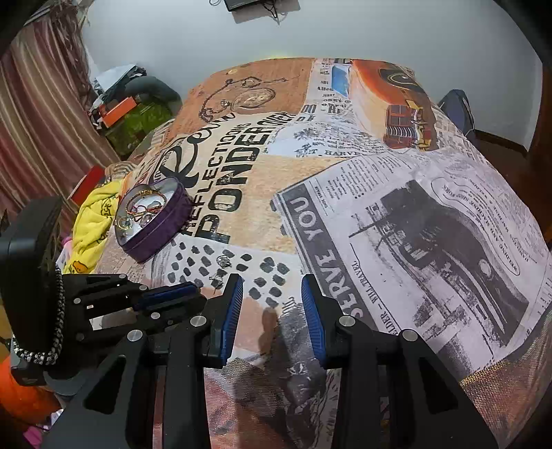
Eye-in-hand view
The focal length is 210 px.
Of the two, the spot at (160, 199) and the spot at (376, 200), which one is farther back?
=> The spot at (160, 199).
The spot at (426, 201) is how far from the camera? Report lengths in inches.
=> 6.2 inches.
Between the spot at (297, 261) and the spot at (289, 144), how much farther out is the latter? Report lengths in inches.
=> 2.5 inches.
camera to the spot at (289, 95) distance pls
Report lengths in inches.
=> 18.7 inches.
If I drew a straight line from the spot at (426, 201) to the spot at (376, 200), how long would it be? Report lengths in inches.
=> 2.0 inches.
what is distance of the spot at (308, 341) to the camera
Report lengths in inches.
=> 5.3 inches.
